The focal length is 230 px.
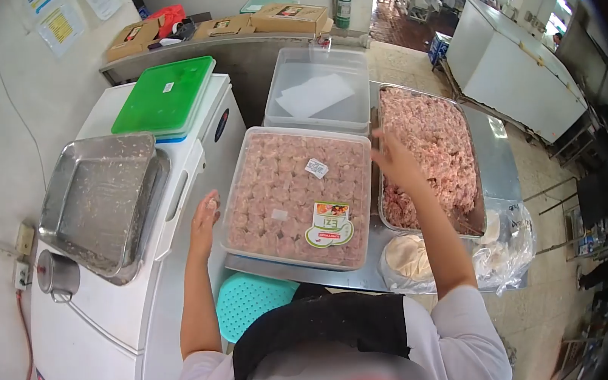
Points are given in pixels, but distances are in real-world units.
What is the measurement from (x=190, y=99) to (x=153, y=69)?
27.7 cm

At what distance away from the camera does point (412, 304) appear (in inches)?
11.19

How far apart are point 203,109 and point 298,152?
296 millimetres

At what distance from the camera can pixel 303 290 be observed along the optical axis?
74.7cm

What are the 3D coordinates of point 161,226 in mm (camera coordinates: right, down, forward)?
(-319, 81, 449)

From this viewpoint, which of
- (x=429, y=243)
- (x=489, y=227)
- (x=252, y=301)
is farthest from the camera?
(x=252, y=301)

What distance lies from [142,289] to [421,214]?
59.6cm

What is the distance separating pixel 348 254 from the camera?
434mm

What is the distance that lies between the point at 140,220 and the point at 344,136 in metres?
0.504

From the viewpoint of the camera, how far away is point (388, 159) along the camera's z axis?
428 mm

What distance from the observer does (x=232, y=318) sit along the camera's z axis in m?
0.698

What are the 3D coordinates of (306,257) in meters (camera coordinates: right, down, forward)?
(0.006, 0.130, 0.437)

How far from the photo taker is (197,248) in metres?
0.395

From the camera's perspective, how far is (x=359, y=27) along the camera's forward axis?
1855mm

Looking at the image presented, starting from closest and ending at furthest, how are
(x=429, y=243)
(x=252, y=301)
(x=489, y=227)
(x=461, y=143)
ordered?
(x=429, y=243) < (x=489, y=227) < (x=461, y=143) < (x=252, y=301)

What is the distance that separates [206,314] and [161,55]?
1.033m

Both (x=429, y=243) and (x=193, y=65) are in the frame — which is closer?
(x=429, y=243)

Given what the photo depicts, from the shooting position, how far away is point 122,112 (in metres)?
0.539

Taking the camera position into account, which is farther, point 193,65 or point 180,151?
point 193,65

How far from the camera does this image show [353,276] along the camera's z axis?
0.544 meters

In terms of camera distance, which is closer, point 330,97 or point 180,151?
point 180,151

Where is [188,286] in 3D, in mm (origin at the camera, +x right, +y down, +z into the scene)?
(-216, 183, 372)

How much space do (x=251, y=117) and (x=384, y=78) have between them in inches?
56.89
